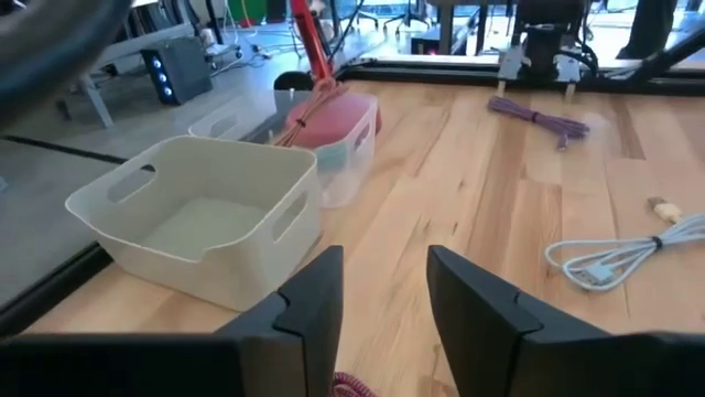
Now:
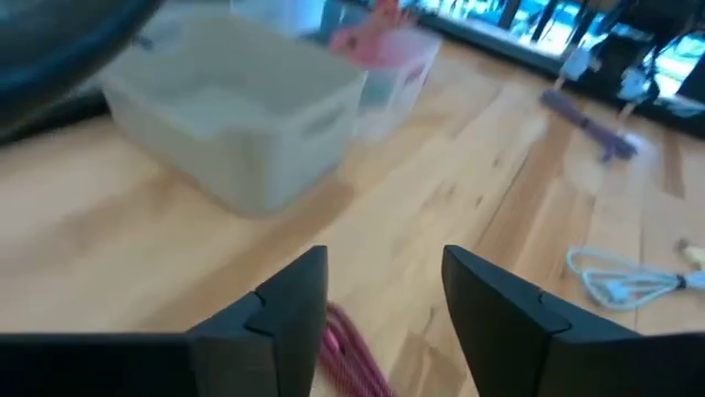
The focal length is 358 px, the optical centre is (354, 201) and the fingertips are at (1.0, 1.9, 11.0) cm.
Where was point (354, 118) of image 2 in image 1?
[321, 191]
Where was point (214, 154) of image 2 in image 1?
[207, 272]
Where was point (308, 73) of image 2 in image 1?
[269, 167]
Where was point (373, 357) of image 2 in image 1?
out of view
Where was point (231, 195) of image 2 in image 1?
[233, 301]
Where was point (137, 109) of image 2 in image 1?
[131, 251]
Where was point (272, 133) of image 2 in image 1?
[248, 240]
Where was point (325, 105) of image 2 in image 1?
[287, 199]
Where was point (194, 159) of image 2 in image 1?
[192, 280]
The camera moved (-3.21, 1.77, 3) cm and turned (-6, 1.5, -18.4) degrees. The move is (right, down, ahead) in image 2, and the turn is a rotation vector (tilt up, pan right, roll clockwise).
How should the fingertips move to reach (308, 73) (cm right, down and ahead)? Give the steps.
In image 1: (269, 167)
Lens distortion: small
Corrected for the turn = (269, 167) rotated by (6, -1.5, 18.4) degrees = (279, 101)
Disparity in x = 279 - 308 = -29 px
Pixels from centre = 279 - 354 = -75 px
Depth = (focal length * move right - pixels from centre * move ahead) / disparity = (358 * (-3.21) - (-75) * 3) / (-29) = (-1149.18 - (-225)) / (-29) = -924.18 / (-29) = 31.9 cm
Right of the camera = (x - centre x) * depth / focal length = (308 - 354) * 31.9 / 358 = -4.1 cm
Down from the camera = (y - centre y) * depth / focal length = (73 - 201) * 31.9 / 358 = -11.4 cm
Offset = (right, down, depth) - fingertips = (-4.1, -11.4, 31.9) - (1.0, 1.9, 11.0) = (-5.1, -13.3, 20.9) cm
Would closing now pinch that exact spot? no
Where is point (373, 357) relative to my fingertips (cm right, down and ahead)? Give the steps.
In image 1: out of view, so can't triangulate
Depth: about 20.8 cm
Right of the camera = (x - centre x) * depth / focal length = (373 - 354) * 20.8 / 358 = 1.1 cm
Down from the camera = (y - centre y) * depth / focal length = (357 - 201) * 20.8 / 358 = 9.1 cm
Offset = (right, down, depth) - fingertips = (1.1, 9.1, 20.8) - (1.0, 1.9, 11.0) = (0.1, 7.2, 9.8) cm
Would closing now pinch that exact spot? no
